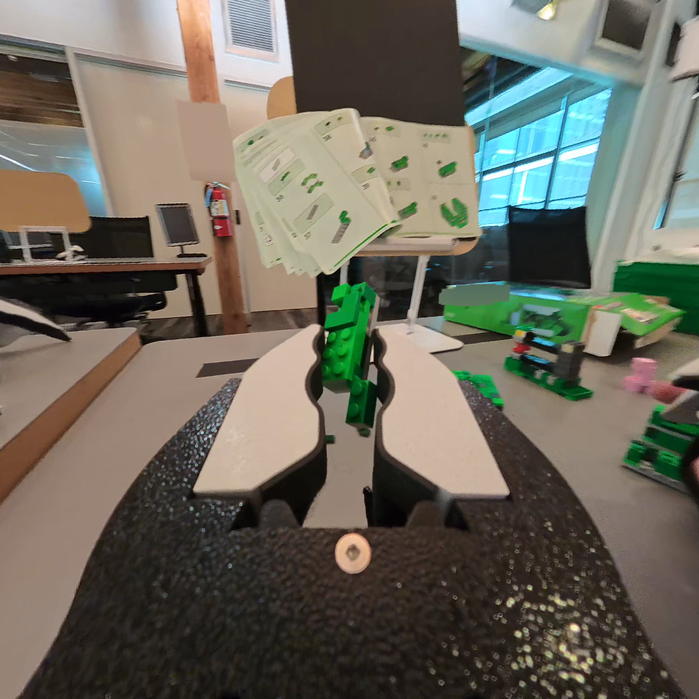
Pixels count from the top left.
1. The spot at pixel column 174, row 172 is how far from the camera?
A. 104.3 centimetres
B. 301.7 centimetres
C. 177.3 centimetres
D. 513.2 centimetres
B
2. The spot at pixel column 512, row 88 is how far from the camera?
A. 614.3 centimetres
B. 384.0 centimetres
B
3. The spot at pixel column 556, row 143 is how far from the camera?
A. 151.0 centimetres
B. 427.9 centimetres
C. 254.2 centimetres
B
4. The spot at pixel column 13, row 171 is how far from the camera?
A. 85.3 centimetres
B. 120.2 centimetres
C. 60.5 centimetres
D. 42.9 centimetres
B
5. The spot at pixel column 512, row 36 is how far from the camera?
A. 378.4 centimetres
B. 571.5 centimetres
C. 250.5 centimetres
C
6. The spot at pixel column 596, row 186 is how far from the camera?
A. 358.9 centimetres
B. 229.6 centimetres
A
